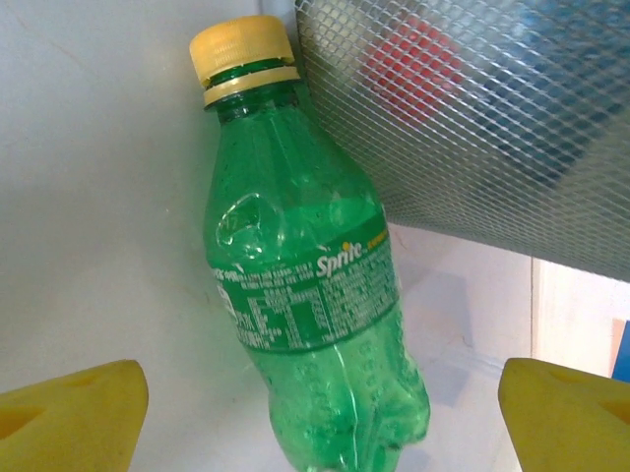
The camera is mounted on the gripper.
- Please indicate whether the yellow cap at (246, 39) is to the right or left of the gripper jaws in the image.
- left
- Which way, up or down in the image, would the yellow cap at (246, 39) have to slide to end up at the green bottle?
- down
